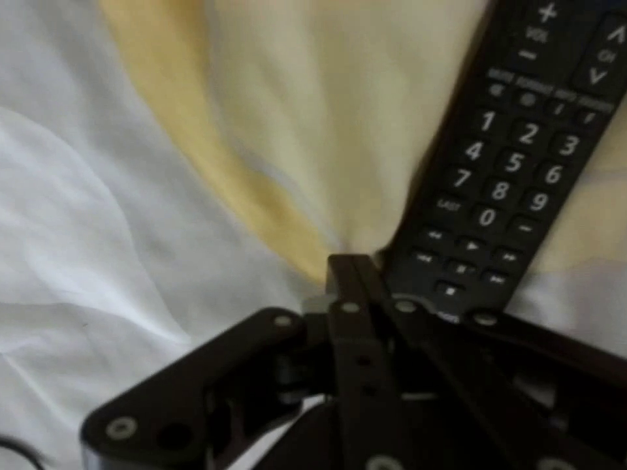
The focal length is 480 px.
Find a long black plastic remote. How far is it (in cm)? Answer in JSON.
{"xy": [564, 47], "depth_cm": 15.1}
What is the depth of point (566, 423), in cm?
10.1
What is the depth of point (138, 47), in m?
0.176
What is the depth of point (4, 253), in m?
0.210
